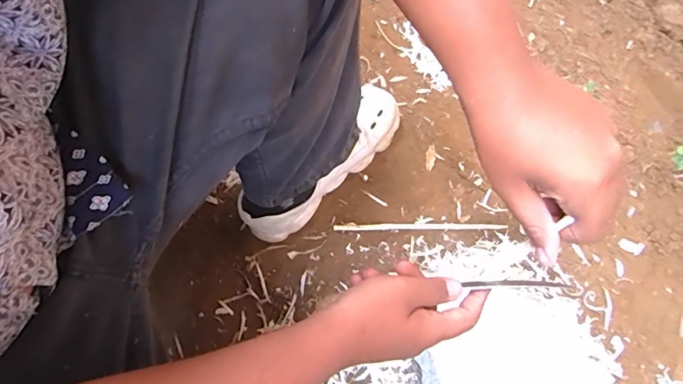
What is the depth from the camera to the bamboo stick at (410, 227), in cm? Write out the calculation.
Edges: (333, 227), (508, 227)
True span parallel to the image plane ≈ 25.4 cm
Span in pixels = 508 - 333 = 175 px
Focal length ≈ 440 px
Distance = focal length · true span / span in pixels = 440 · 25.4 / 175 = 63.9 cm
